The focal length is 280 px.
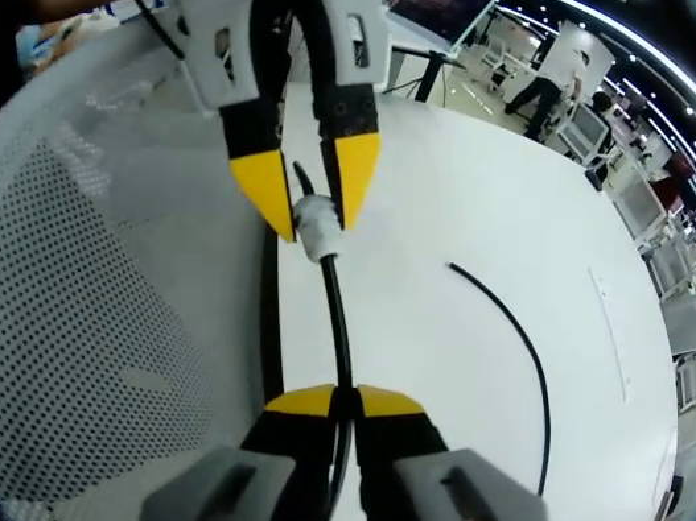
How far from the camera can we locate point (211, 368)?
0.198 metres

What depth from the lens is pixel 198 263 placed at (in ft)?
0.806

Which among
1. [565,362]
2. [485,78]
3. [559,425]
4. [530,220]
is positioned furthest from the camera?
[485,78]

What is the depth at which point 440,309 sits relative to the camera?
281mm

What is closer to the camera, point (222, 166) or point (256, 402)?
point (256, 402)

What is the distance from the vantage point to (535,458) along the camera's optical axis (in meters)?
0.203

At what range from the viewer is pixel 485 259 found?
33.5cm

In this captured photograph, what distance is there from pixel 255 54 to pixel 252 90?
16mm

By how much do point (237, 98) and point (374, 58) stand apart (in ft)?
0.190

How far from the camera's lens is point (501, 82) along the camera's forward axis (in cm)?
336.6

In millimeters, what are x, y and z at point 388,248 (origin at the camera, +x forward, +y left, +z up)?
(307, -45, 13)

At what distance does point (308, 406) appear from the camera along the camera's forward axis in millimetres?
84

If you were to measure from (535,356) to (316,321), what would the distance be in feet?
0.888

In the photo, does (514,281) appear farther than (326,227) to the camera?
Yes

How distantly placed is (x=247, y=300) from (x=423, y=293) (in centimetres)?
17.7

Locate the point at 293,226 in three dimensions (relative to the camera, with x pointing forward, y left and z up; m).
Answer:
(0.127, 0.025, 0.016)

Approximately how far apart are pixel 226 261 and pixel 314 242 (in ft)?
0.562

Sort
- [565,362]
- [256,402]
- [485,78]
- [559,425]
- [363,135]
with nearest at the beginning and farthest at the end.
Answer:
1. [363,135]
2. [256,402]
3. [559,425]
4. [565,362]
5. [485,78]

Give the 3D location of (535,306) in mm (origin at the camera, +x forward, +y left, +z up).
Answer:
(315, -257, -63)

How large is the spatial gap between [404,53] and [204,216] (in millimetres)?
439

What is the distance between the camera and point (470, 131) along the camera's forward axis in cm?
54.3

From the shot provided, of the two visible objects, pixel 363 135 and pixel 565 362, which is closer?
pixel 363 135

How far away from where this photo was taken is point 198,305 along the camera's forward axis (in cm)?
22.4
